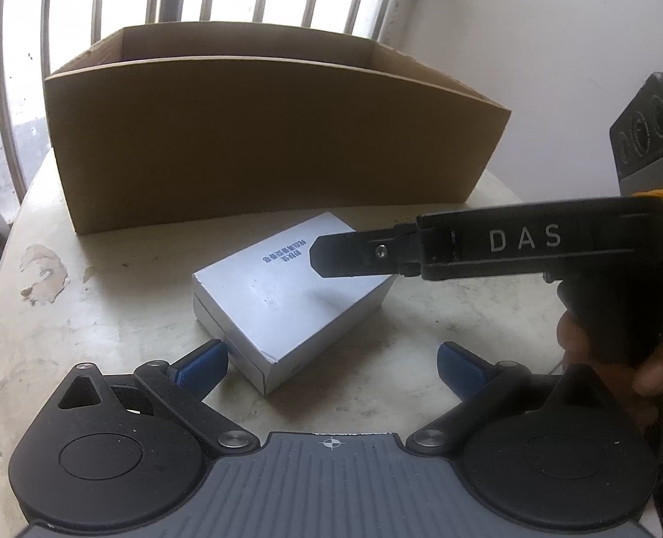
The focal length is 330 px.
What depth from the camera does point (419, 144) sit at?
8.80 inches

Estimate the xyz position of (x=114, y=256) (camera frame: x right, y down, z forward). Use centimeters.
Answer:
(-14.1, -0.8, 18.1)

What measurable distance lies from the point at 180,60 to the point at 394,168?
6.54 inches

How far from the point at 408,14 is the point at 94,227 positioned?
0.891 metres

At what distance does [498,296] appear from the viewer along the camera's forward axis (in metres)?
0.237

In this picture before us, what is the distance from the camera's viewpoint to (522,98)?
0.577 meters

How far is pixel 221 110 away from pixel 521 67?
72.6 centimetres

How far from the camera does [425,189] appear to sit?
0.870 feet

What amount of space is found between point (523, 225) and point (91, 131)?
0.205m

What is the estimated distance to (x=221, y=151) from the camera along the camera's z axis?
180mm

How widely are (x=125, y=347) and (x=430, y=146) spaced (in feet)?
0.790

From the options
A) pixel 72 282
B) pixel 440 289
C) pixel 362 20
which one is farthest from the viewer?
pixel 362 20

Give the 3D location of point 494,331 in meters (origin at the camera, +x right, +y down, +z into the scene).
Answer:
(0.115, 0.044, 0.211)

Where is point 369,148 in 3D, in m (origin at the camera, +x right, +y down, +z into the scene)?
(0.025, -0.082, 0.213)

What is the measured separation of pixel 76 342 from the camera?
0.447 ft

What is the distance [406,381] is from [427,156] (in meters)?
0.166

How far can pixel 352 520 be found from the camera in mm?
41

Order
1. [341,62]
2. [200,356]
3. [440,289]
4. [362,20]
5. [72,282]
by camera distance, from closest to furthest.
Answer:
[200,356] → [72,282] → [440,289] → [341,62] → [362,20]

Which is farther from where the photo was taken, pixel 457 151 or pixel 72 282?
pixel 457 151

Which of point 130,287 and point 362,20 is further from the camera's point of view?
point 362,20

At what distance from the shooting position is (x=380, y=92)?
181mm

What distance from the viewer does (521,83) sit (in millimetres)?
563

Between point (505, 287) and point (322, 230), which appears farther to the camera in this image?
point (505, 287)
